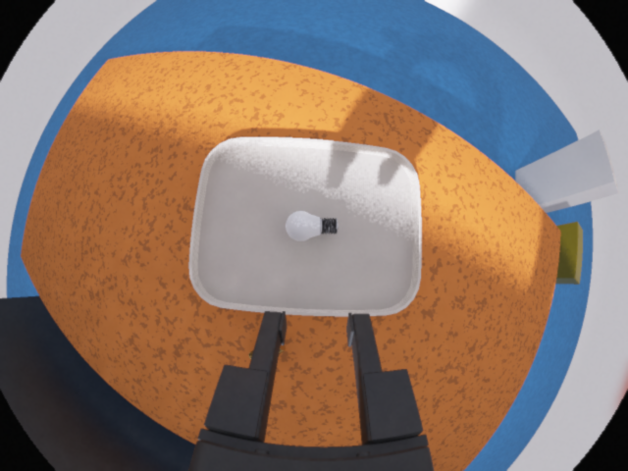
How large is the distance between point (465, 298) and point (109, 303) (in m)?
0.493

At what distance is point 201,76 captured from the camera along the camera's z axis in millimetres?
247

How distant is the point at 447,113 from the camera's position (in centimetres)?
131.8

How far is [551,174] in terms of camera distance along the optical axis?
872mm

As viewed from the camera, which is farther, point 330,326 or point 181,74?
point 181,74

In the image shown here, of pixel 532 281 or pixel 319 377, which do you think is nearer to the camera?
pixel 319 377

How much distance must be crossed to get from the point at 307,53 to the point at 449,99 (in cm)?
124.7

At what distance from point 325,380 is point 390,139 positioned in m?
0.303

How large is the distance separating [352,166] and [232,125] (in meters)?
0.161

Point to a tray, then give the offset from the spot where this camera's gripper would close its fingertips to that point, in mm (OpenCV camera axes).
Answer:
[320, 267], offset (5, -17, 100)

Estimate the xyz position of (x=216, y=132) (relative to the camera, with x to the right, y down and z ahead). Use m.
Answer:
(-0.124, -0.131, 0.236)

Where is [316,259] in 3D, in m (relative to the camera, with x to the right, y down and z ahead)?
(0.003, 0.025, 0.223)

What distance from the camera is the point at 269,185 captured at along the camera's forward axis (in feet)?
0.751

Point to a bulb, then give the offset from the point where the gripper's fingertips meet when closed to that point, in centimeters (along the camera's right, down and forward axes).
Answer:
(309, 226), offset (-0.6, -5.9, 7.7)

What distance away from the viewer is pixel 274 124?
0.242 meters

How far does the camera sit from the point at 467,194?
0.248 metres

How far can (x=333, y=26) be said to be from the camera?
1.384 metres

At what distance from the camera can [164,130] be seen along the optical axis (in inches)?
9.18
